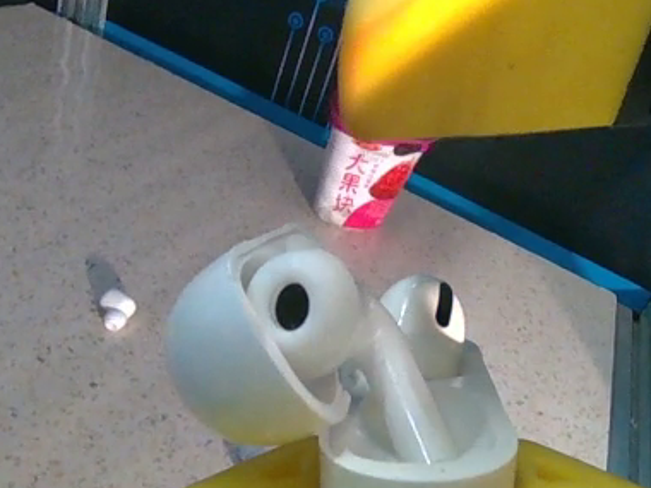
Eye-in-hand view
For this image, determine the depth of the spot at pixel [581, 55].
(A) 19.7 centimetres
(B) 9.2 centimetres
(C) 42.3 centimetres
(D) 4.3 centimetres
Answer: B
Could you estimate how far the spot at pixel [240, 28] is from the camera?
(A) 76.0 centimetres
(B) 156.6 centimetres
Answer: A
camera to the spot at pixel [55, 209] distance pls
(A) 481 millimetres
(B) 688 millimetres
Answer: A
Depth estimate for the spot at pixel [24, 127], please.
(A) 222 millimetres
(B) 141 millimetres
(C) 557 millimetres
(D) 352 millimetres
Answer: C
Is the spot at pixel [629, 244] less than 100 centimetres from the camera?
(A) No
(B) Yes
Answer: B
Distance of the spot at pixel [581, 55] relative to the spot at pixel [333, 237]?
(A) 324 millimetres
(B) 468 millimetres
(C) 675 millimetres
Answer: B
